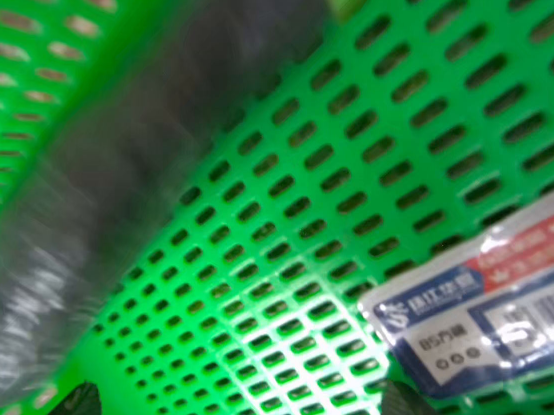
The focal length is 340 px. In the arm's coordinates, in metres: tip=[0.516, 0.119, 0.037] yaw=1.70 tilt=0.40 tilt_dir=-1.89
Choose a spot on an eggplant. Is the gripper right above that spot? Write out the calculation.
Eggplant: at (127, 158)
Going straight down, the gripper lands at: (256, 363)
Error right in the image ~ -0.021 m
Error up in the image ~ 0.064 m
Image right, in the arm's axes = (cos(yaw), sin(yaw)) = (cos(1.70), sin(1.70)) = (-0.129, 0.992)
Image up, in the arm's axes = (-sin(yaw), cos(yaw)) = (-0.992, -0.129)
Move = error right * image right + error up * image up = -0.021 * (-0.129, 0.992) + 0.064 * (-0.992, -0.129) = (-0.061, -0.029) m
Target = tip + move = (0.516, 0.119) + (-0.061, -0.029) = (0.455, 0.090) m
Length of the move = sqrt((-0.061)**2 + (-0.029)**2) = 0.068 m
Lined up (within 0.02 m)? 0.068 >= 0.02, so no
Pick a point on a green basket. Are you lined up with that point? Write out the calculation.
Green basket: at (439, 81)
Going straight down, the gripper lands at: (256, 363)
Error right in the image ~ 0.038 m
Error up in the image ~ 0.079 m
Image right, in the arm's axes = (cos(yaw), sin(yaw)) = (cos(1.70), sin(1.70)) = (-0.129, 0.992)
Image up, in the arm's axes = (-sin(yaw), cos(yaw)) = (-0.992, -0.129)
Move = error right * image right + error up * image up = 0.038 * (-0.129, 0.992) + 0.079 * (-0.992, -0.129) = (-0.083, 0.028) m
Target = tip + move = (0.516, 0.119) + (-0.083, 0.028) = (0.433, 0.147) m
Length of the move = sqrt((-0.083)**2 + 0.028**2) = 0.088 m
Lined up (within 0.02 m)? 0.088 >= 0.02, so no
